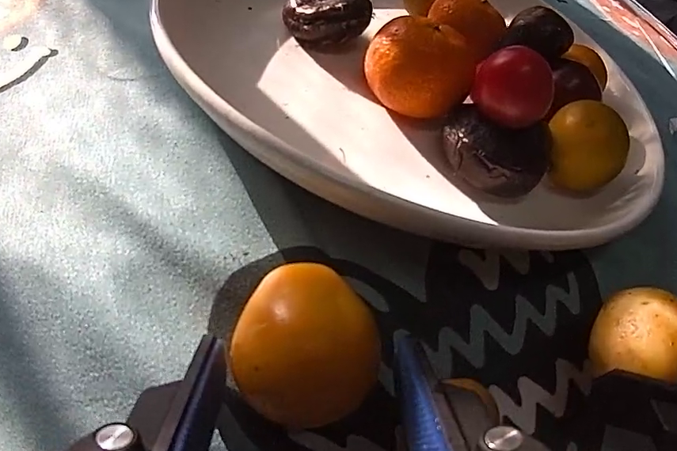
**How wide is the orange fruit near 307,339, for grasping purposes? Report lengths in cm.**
It's about 3.8 cm across.

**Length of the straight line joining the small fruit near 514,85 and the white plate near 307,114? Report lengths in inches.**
Around 3.2 in.

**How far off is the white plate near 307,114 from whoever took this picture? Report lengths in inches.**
That's 7.5 in.

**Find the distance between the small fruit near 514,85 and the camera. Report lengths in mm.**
About 156 mm from the camera.

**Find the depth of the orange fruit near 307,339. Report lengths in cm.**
I'd say 10.8 cm.

